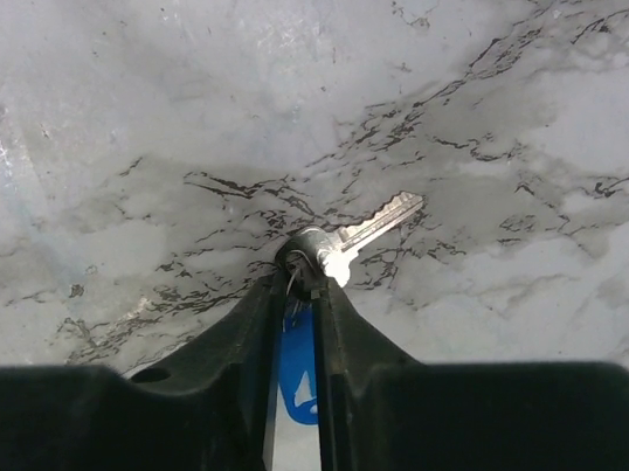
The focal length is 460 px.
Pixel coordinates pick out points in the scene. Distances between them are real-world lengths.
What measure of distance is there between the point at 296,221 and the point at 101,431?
114 mm

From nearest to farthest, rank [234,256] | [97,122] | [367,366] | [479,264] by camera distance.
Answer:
1. [367,366]
2. [97,122]
3. [234,256]
4. [479,264]

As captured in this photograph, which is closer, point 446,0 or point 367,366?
point 367,366

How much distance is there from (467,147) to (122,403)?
139 millimetres

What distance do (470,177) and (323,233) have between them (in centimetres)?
5.4

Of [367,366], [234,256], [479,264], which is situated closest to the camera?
[367,366]

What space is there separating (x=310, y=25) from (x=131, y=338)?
0.367 feet

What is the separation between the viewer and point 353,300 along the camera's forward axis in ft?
0.530

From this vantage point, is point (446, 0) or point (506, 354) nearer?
point (446, 0)

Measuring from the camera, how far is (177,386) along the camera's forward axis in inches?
2.59

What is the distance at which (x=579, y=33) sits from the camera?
148mm

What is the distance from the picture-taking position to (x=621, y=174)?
0.554 ft

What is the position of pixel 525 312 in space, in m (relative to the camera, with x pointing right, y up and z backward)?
(0.083, -0.030, -0.179)

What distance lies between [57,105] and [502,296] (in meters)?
0.162

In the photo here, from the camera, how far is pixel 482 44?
5.63 inches

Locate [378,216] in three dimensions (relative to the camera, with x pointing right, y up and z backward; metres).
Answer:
(0.021, 0.006, -0.154)

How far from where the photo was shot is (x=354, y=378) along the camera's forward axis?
0.069 metres

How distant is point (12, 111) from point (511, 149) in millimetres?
153

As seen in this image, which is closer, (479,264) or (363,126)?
(363,126)

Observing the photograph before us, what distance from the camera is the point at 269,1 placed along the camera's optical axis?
0.416 feet

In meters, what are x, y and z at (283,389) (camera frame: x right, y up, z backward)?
(-0.011, -0.055, -0.163)

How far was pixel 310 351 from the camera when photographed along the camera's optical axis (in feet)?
0.516

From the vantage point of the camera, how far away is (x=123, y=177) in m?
0.133
